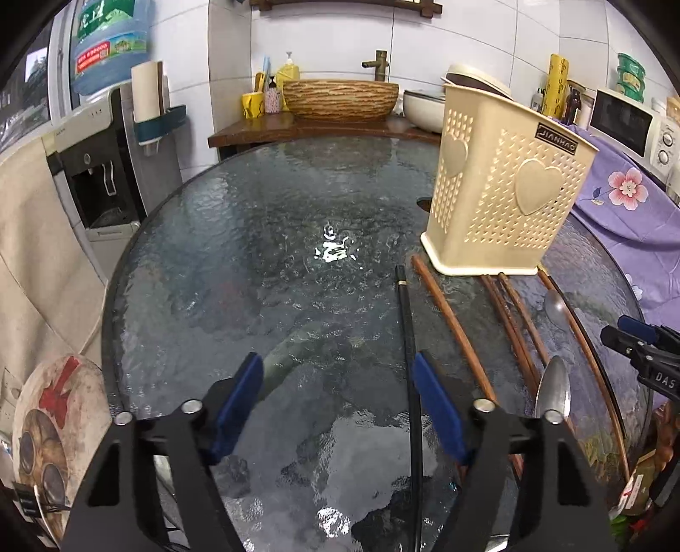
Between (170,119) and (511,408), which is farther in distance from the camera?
(170,119)

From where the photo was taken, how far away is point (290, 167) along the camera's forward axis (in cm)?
39.0

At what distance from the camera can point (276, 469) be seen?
110 mm

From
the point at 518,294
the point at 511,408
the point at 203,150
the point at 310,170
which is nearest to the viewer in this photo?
the point at 511,408

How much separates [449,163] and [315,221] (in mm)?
149

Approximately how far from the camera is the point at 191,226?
0.867 ft

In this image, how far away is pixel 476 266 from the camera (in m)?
0.215

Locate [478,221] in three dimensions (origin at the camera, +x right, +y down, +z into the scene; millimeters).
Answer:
(109, -50, 179)

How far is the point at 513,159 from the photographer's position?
5.33 inches

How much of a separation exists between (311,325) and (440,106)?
0.741 metres

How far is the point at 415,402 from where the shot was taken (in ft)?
0.459

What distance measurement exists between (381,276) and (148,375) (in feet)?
0.652

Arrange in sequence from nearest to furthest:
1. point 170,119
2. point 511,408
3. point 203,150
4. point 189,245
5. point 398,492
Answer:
point 398,492 < point 511,408 < point 189,245 < point 170,119 < point 203,150

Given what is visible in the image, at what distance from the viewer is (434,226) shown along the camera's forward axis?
22.6 cm

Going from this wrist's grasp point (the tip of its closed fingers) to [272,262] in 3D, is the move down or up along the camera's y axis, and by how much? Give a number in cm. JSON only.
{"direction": "up", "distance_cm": 5.5}

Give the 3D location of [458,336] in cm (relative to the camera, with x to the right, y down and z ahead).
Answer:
(8.4, 3.7, 16.8)

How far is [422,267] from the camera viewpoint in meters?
0.215

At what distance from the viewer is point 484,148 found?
5.25 inches

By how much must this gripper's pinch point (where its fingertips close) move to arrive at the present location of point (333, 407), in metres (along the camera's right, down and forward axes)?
(-0.003, 0.036, 0.007)

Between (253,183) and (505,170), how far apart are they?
0.324 m

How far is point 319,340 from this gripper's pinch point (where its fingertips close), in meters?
0.042

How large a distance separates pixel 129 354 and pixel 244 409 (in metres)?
0.142

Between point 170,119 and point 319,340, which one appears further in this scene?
point 170,119

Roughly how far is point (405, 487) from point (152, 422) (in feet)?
0.401

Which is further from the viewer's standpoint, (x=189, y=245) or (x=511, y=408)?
(x=189, y=245)

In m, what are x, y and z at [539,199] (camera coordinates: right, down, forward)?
(0.163, -0.070, 0.157)

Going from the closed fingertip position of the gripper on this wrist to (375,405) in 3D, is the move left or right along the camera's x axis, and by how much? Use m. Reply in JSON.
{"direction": "right", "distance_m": 0.021}
